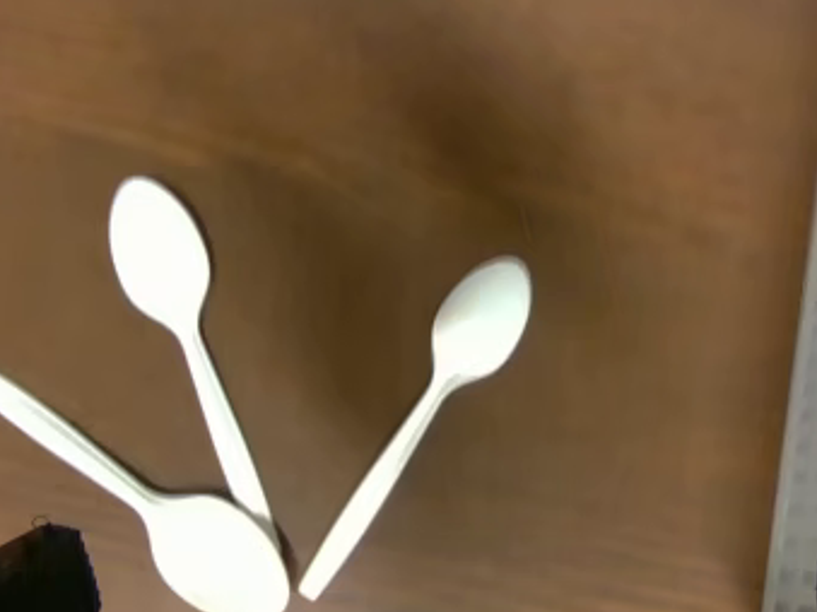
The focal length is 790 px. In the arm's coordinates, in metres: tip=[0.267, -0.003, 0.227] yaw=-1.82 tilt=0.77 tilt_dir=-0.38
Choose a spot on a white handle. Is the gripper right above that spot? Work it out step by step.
White handle: pixel (369, 497)
Where the gripper would land: (372, 546)
Error right in the picture ≈ -0.002 m
Error up in the picture ≈ 0.019 m
Picture right, in the arm's axes = (cos(yaw), sin(yaw)) = (cos(-1.82), sin(-1.82)) = (-0.247, -0.969)
Picture up, in the arm's axes = (-sin(yaw), cos(yaw)) = (0.969, -0.247)
Move = error right · picture right + error up · picture up = -0.002 · (-0.247, -0.969) + 0.019 · (0.969, -0.247) = (0.019, -0.003) m
Target = tip + move = (0.267, -0.003) + (0.019, -0.003) = (0.286, -0.006) m
Distance to move = √(0.019² + (-0.003)²) = 0.019 m
Lined up (within 0.02 m)? 0.019 < 0.02, so yes
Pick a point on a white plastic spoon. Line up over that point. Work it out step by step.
White plastic spoon: pixel (480, 316)
Where the gripper would land: (372, 546)
Error right in the picture ≈ 0.045 m
Error up in the picture ≈ 0.098 m
Picture right, in the arm's axes = (cos(yaw), sin(yaw)) = (cos(-1.82), sin(-1.82)) = (-0.247, -0.969)
Picture up, in the arm's axes = (-sin(yaw), cos(yaw)) = (0.969, -0.247)
Move = error right · picture right + error up · picture up = 0.045 · (-0.247, -0.969) + 0.098 · (0.969, -0.247) = (0.084, -0.068) m
Target = tip + move = (0.267, -0.003) + (0.084, -0.068) = (0.351, -0.071) m
Distance to move = √(0.084² + (-0.068)²) = 0.108 m
Lined up already (within 0.02 m)? 0.108 ≥ 0.02, so no
